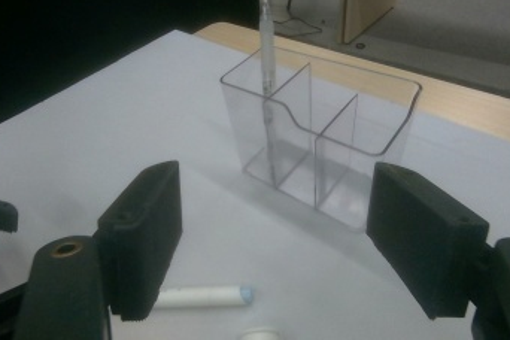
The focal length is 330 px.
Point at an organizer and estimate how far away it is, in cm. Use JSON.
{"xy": [352, 117], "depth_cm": 25.0}
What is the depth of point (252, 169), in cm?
29.9
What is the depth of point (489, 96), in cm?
37.4
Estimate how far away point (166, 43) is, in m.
0.536
